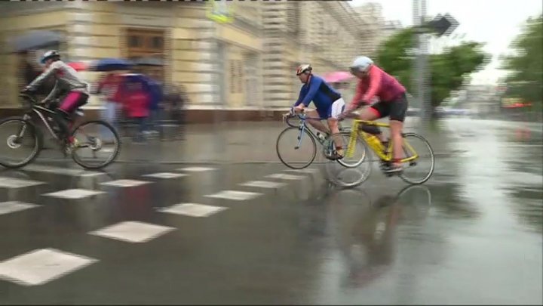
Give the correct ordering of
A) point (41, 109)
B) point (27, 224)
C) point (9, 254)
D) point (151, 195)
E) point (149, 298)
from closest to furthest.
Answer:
point (149, 298)
point (9, 254)
point (27, 224)
point (151, 195)
point (41, 109)

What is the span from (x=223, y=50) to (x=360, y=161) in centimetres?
979

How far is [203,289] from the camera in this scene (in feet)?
12.1

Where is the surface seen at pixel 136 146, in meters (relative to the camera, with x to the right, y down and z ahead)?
(-3.05, -0.14, 12.79)

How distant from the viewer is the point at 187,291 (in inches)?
144

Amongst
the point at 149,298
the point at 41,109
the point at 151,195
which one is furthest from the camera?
the point at 41,109

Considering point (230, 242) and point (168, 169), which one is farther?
point (168, 169)

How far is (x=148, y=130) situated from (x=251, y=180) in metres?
6.08

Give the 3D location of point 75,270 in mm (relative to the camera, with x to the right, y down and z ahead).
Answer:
(-1424, 847, 4117)

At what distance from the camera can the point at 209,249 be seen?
4613 millimetres

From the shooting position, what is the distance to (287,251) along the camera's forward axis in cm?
455

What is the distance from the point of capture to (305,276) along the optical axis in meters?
3.93

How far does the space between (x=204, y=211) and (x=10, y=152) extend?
14.5ft

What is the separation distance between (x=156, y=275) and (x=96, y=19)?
17.2 m

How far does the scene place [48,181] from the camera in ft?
26.1

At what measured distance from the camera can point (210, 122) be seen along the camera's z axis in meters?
20.7

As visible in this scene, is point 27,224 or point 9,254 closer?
point 9,254

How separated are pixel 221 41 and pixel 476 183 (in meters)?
9.91

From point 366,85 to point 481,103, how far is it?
59.2 metres

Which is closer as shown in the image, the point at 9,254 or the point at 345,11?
the point at 9,254

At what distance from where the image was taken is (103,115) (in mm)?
14180

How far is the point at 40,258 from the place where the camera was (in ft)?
14.5

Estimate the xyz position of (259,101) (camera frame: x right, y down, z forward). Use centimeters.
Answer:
(-36, -160, 1769)
